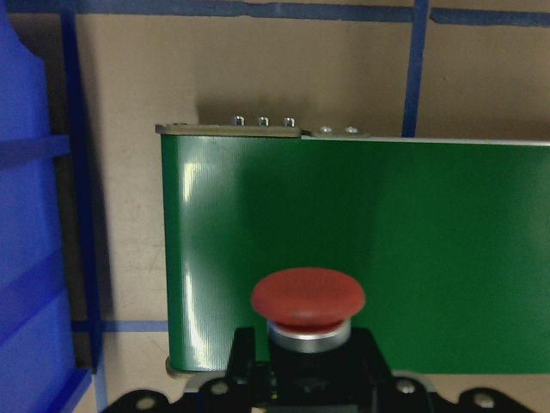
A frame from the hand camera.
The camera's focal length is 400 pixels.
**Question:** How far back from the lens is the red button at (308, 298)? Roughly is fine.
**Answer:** 145 mm

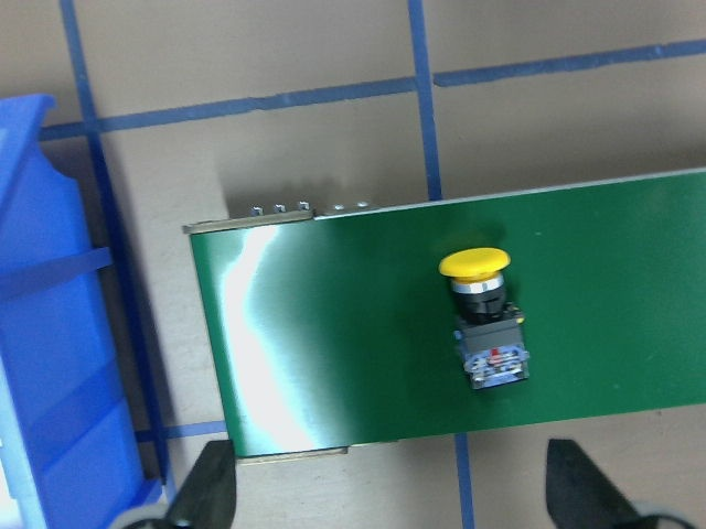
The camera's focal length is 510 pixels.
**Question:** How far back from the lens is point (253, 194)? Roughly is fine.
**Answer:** 374 mm

